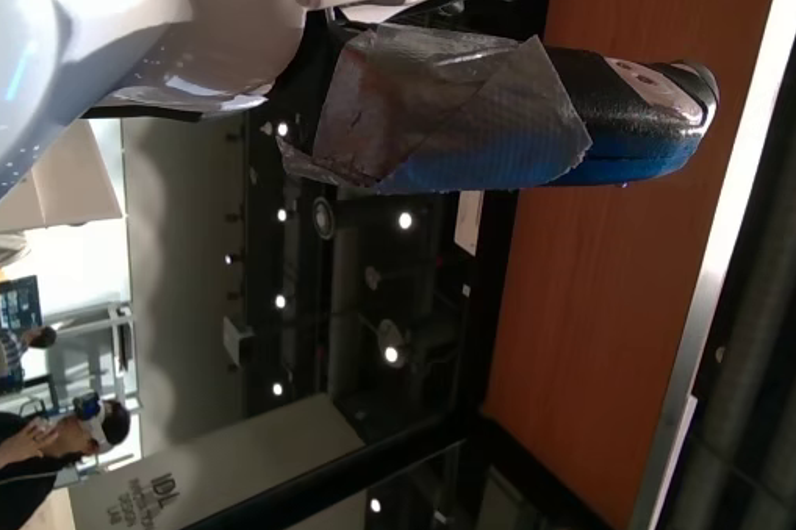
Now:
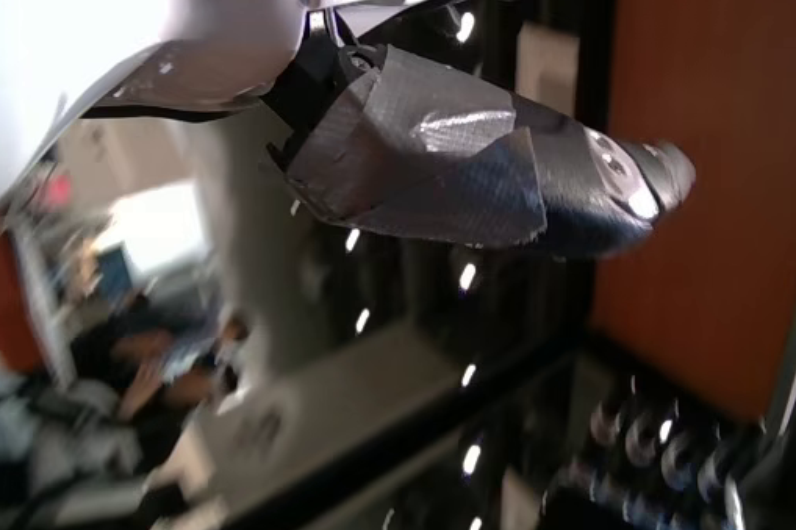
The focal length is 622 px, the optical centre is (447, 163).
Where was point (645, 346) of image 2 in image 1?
[530, 439]
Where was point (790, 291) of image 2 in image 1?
[659, 395]
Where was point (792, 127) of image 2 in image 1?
[667, 238]
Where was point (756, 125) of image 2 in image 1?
[638, 233]
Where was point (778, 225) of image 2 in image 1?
[652, 330]
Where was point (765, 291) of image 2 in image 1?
[638, 393]
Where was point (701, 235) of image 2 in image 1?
[587, 332]
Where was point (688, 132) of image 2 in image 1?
[583, 231]
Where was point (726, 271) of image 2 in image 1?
[606, 370]
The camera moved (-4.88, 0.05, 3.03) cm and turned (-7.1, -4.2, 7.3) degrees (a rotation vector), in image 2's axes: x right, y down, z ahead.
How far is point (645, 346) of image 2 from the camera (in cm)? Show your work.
Match in image 1: (530, 439)
Lens distortion: small
Without the rotation = (530, 439) rotated by (7.1, 4.2, -7.3) degrees = (601, 339)
Disparity in x = 601 − 645 = -44 px
Pixels from centre = 601 − 447 = 154 px
Depth = (focal length × move right − pixels from centre × move ahead) / disparity = (622 × (-4.88) − 154 × 3.03) / (-44) = (-3035.36 − 466.62) / (-44) = -3501.98 / (-44) = 79.6 cm
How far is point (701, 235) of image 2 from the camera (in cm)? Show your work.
Match in image 1: (587, 332)
Lens distortion: small
Without the rotation = (587, 332) rotated by (7.1, 4.2, -7.3) degrees = (647, 232)
Disparity in x = 647 − 701 = -54 px
Pixels from centre = 647 − 447 = 200 px
Depth = (focal length × move right − pixels from centre × move ahead) / disparity = (622 × (-4.88) − 200 × 3.03) / (-54) = (-3035.36 − 606) / (-54) = -3641.36 / (-54) = 67.4 cm
